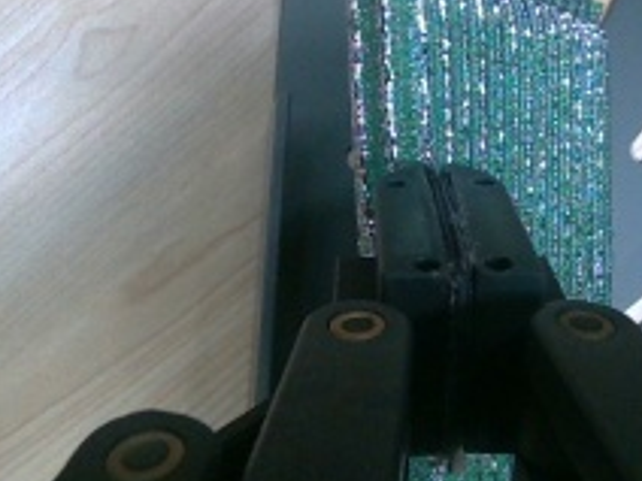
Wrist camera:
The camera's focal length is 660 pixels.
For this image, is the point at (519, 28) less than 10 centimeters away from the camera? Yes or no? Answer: no
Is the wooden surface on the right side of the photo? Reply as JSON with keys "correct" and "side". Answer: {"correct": false, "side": "left"}
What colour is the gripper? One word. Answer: Black
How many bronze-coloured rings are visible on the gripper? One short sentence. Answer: There are three bronze-coloured rings visible.
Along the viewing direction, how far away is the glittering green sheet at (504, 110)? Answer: approx. 15.2 centimeters
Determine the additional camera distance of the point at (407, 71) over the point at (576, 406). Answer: approx. 6.8 centimeters
